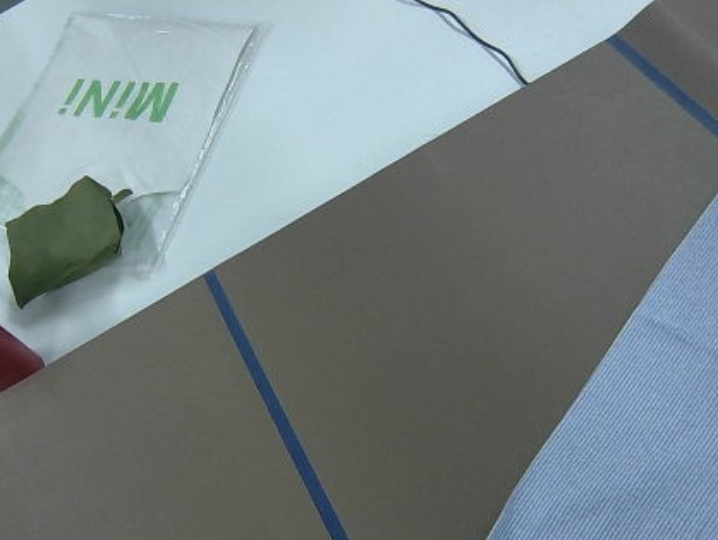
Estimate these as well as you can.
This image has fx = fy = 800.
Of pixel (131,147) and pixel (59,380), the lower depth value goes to pixel (59,380).
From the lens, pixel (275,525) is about 53.4 cm away.
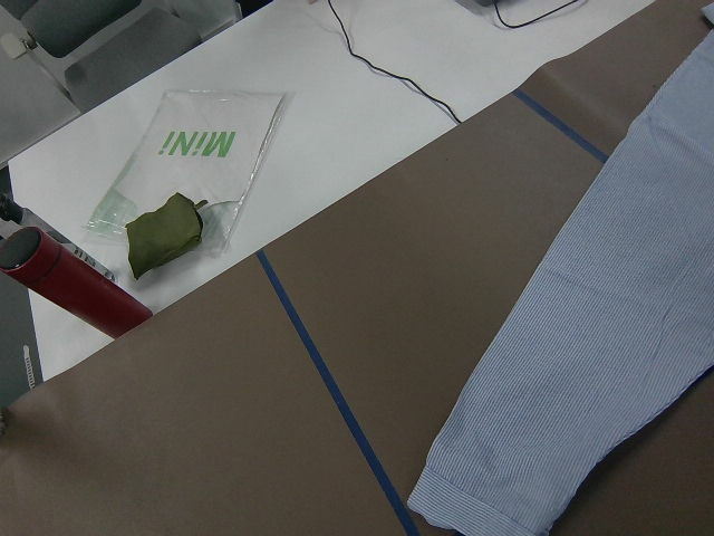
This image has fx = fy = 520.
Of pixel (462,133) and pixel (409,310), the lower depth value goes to pixel (409,310).
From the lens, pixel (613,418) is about 45.3 cm away.
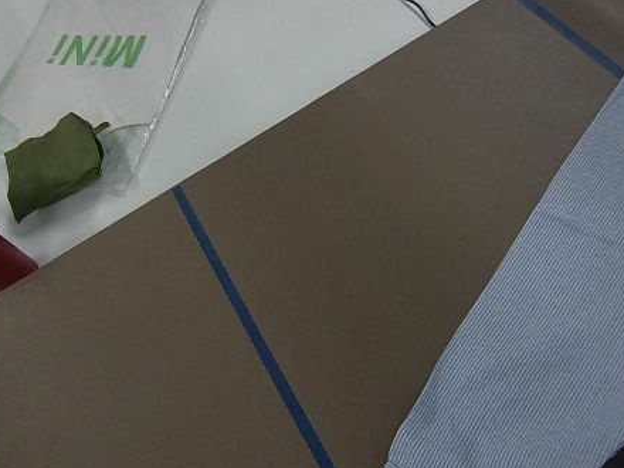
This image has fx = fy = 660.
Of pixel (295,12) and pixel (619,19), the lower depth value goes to pixel (619,19).
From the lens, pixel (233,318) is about 56.7 cm away.
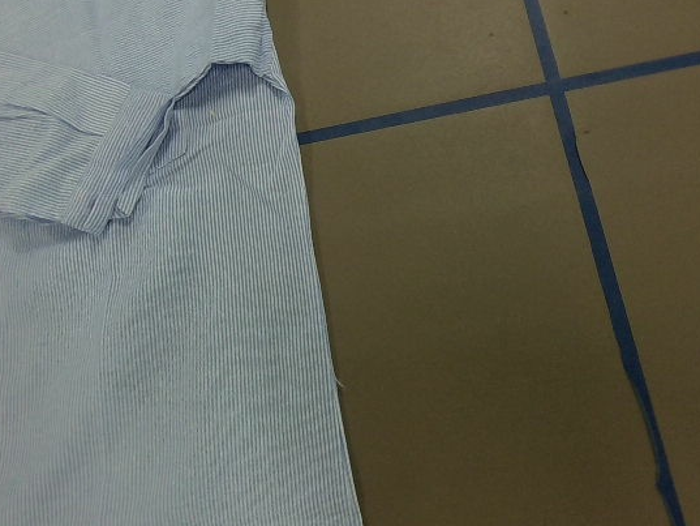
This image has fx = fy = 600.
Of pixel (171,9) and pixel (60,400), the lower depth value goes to pixel (60,400).
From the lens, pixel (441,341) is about 37.7 cm away.
